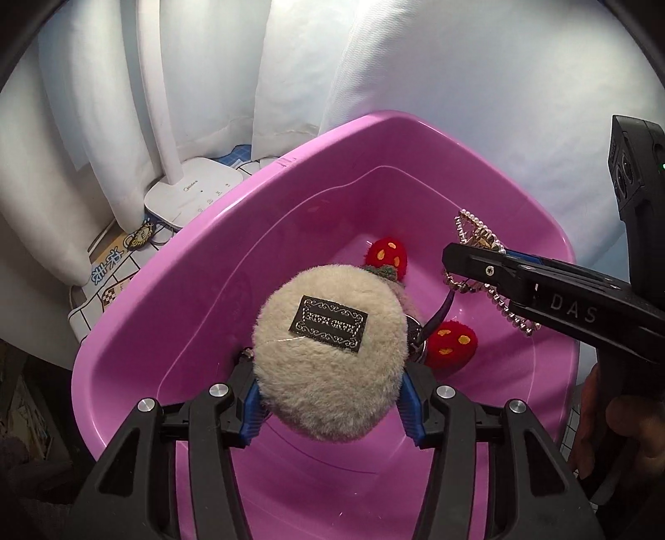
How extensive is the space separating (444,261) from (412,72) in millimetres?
179

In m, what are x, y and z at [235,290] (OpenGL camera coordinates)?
(-0.067, -0.009, -0.164)

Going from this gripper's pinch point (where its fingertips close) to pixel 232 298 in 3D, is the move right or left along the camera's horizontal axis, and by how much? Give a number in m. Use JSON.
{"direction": "left", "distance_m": 0.069}

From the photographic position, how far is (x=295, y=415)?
7.5 centimetres

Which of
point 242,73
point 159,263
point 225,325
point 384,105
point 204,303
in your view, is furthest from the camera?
point 242,73

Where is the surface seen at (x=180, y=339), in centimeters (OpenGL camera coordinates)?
(-9.2, -3.8, -13.1)

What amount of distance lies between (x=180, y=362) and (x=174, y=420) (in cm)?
9.3

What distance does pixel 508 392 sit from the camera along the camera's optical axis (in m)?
0.160

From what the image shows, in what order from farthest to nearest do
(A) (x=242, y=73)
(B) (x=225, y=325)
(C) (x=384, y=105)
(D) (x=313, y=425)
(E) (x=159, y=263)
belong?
(A) (x=242, y=73) → (C) (x=384, y=105) → (B) (x=225, y=325) → (E) (x=159, y=263) → (D) (x=313, y=425)

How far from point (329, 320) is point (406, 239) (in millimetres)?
267

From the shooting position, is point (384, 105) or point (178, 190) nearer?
point (384, 105)

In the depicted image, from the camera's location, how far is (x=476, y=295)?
0.305 meters

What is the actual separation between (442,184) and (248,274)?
216 millimetres

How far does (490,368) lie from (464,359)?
0.135 feet

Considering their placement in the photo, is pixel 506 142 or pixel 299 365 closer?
pixel 299 365

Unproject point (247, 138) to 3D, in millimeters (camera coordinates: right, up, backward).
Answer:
(-161, 258, -406)

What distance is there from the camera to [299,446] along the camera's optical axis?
0.219 metres

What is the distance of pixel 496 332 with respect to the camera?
23.4 cm

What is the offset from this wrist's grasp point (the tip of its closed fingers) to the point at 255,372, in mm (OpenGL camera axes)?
(-27, 2, 49)

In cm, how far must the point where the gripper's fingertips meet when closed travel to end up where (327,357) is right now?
5.4

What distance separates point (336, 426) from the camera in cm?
7.2

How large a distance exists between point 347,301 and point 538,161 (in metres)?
0.256

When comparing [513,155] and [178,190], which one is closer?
[513,155]

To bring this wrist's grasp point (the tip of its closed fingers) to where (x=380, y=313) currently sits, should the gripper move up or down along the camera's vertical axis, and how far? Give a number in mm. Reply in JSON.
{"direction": "up", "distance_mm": 22}

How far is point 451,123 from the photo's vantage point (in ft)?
0.746

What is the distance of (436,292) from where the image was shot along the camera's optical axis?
0.335m

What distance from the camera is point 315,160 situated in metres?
0.157
